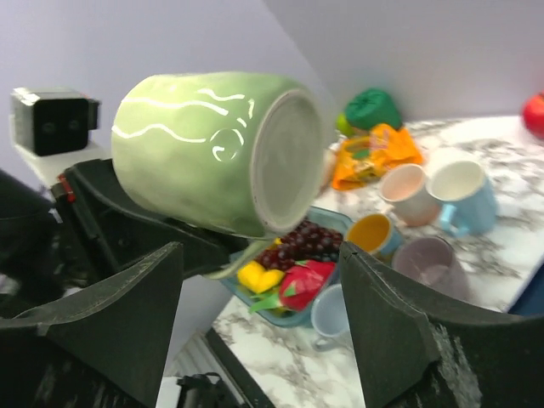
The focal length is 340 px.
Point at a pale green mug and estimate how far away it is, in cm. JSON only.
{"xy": [218, 152], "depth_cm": 14.4}
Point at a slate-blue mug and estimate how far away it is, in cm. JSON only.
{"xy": [461, 186], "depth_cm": 52.6}
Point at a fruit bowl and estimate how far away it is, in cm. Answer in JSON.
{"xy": [327, 218], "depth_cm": 70.2}
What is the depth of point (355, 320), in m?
0.119
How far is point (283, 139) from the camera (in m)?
0.159
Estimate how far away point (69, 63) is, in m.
0.642
